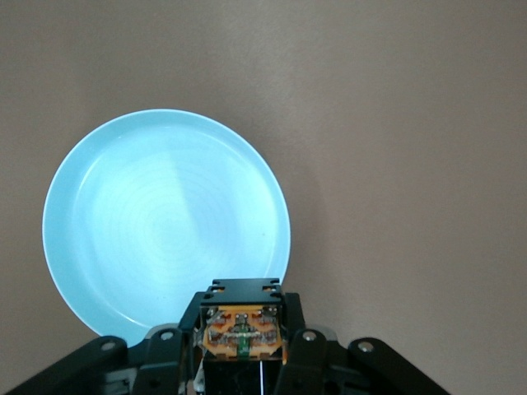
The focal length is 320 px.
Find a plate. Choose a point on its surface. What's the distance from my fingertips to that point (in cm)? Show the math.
Where the fingertips would meet: at (246, 321), depth ≈ 16.4 cm
Plate: at (163, 205), depth ≈ 25.3 cm
Ahead = object depth - fingertip depth = 25.3 - 16.4 = 8.9 cm
Right of the fingertips ≈ -7.1 cm
Down from the fingertips ≈ -5.9 cm
Distance = √(ahead² + right² + down²) = √(8.9² + (-7.1)² + (-5.9)²) = 12.8 cm
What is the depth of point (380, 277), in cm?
25.5
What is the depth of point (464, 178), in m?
0.248
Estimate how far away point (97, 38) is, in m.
0.246
